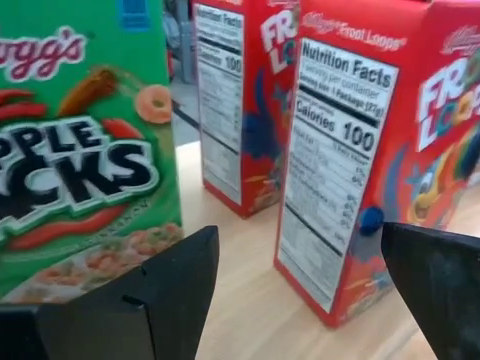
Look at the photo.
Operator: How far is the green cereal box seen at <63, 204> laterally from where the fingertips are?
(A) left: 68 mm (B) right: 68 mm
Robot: A
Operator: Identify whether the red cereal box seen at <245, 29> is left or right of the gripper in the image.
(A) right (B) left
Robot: B
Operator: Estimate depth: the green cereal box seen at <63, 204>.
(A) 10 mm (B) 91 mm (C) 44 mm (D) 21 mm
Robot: B
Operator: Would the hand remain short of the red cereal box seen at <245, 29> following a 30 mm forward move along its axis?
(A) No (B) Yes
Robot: B
